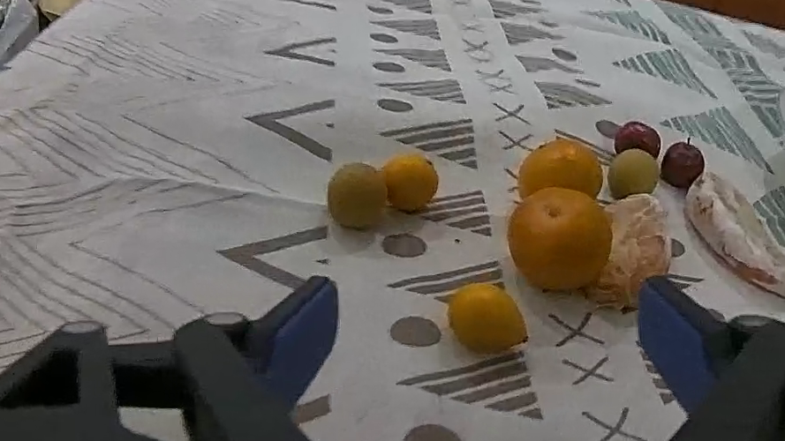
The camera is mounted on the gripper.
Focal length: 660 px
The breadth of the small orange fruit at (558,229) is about 4.1 cm.
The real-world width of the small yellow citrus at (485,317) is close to 2.4 cm.
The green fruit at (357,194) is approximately 2.5 cm in width.
